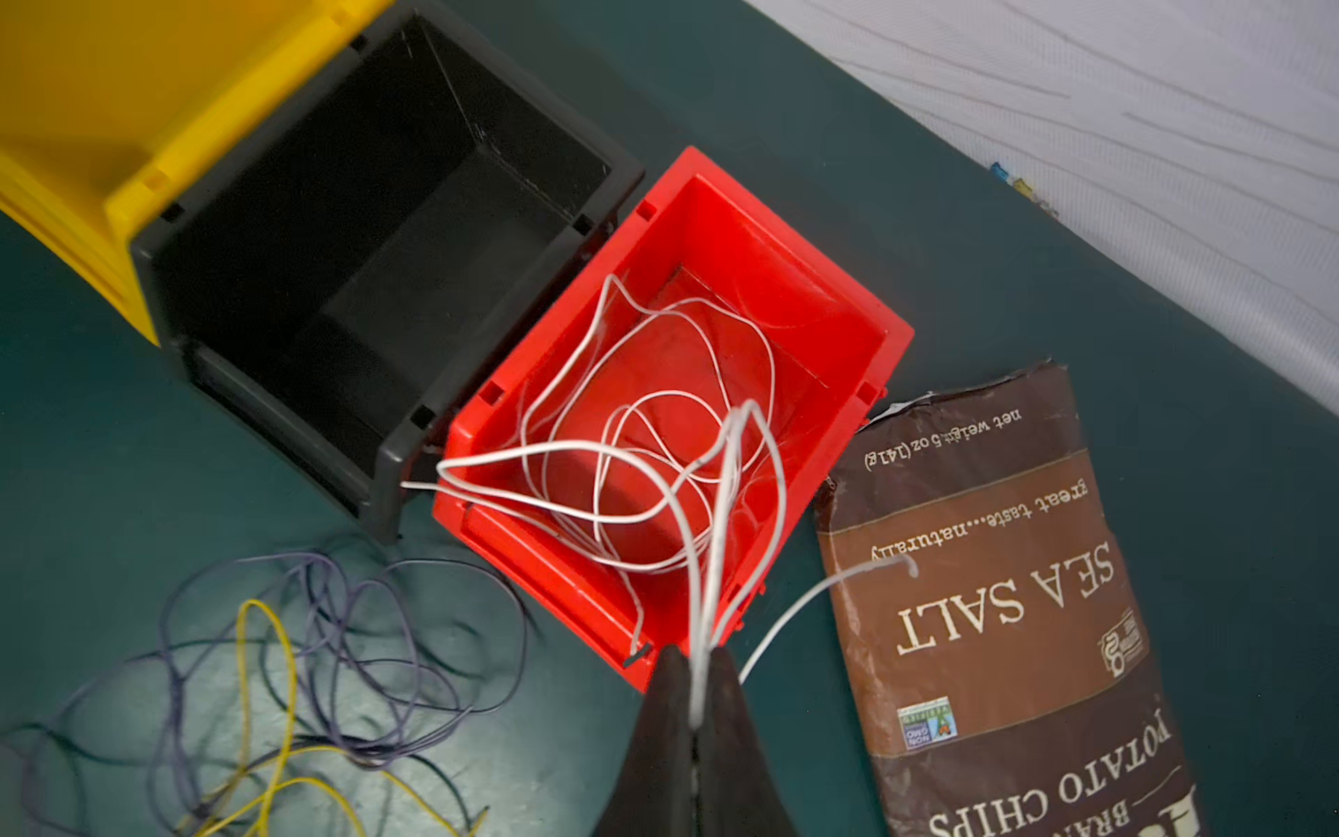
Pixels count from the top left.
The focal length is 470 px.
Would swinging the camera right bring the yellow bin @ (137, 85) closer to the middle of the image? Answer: no
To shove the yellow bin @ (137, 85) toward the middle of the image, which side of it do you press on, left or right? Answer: left
